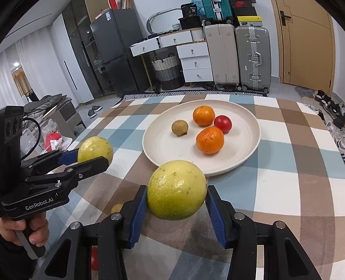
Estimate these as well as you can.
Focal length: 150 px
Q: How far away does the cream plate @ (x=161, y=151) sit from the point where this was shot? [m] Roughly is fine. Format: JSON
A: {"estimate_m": 0.24}
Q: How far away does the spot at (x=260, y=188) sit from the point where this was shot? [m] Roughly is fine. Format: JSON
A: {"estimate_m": 0.15}
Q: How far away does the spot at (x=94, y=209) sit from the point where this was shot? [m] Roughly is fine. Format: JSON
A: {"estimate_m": 0.18}
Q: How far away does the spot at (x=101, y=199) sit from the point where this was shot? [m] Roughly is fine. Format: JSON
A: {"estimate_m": 0.20}
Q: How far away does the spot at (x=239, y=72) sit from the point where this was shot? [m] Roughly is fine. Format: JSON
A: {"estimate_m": 1.30}
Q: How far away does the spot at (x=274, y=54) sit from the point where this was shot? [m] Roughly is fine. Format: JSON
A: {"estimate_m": 1.27}
